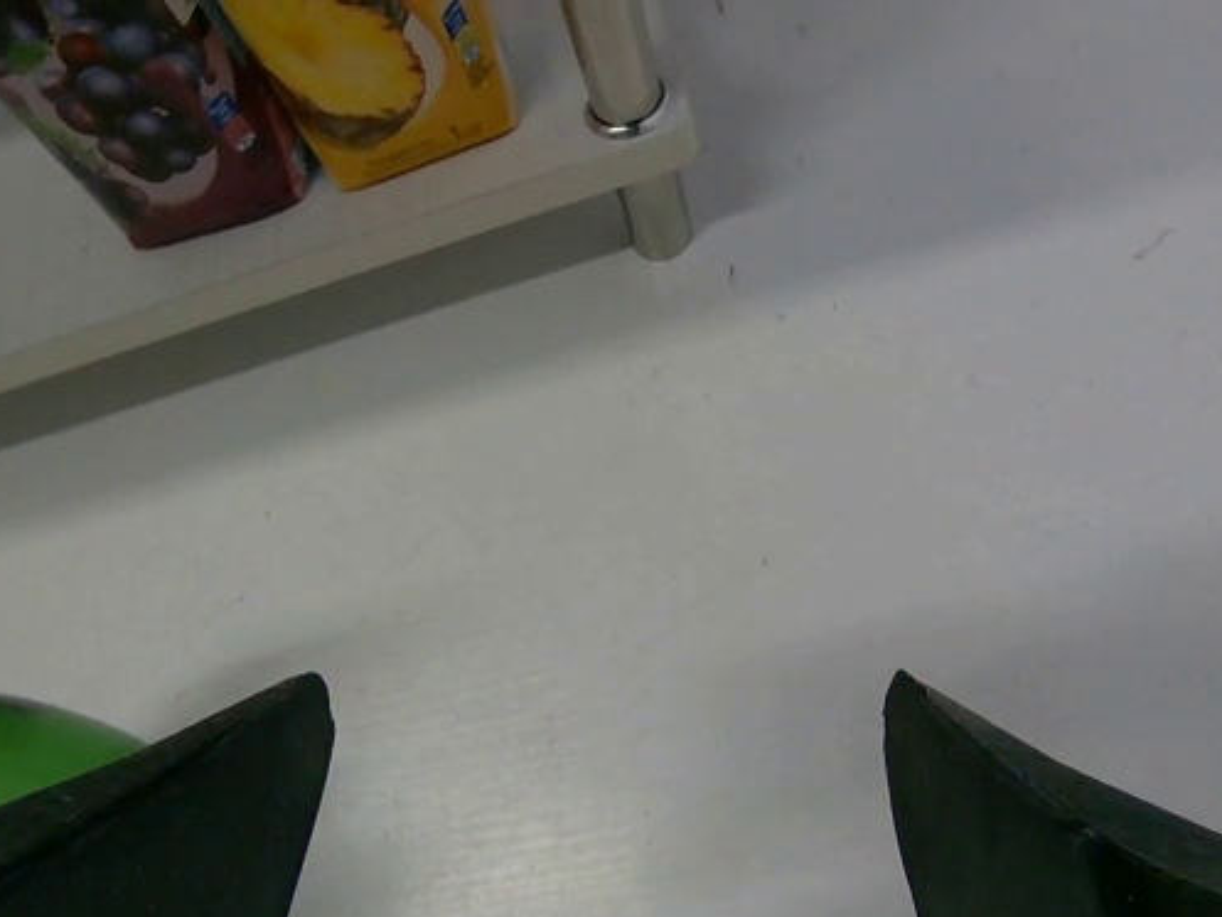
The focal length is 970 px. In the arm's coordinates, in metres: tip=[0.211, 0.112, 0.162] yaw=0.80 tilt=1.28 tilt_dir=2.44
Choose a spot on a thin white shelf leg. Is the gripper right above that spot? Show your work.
Thin white shelf leg: at (625, 79)
Spot straight below the gripper: (747, 843)
Gap right in the image: about -0.019 m
Gap up in the image: about 0.231 m
Image right, in the arm's axes = (cos(yaw), sin(yaw)) = (cos(0.80), sin(0.80)) = (0.697, 0.717)
Image up, in the arm's axes = (-sin(yaw), cos(yaw)) = (-0.717, 0.697)
Move = gap right * image right + gap up * image up = -0.019 * (0.697, 0.717) + 0.231 * (-0.717, 0.697) = (-0.179, 0.147) m
New position = tip + move = (0.211, 0.112) + (-0.179, 0.147) = (0.032, 0.259) m
Length of the move = sqrt((-0.179)^2 + 0.147^2) = 0.232 m
Lined up (within 0.02 m)? 0.232 >= 0.02, so no
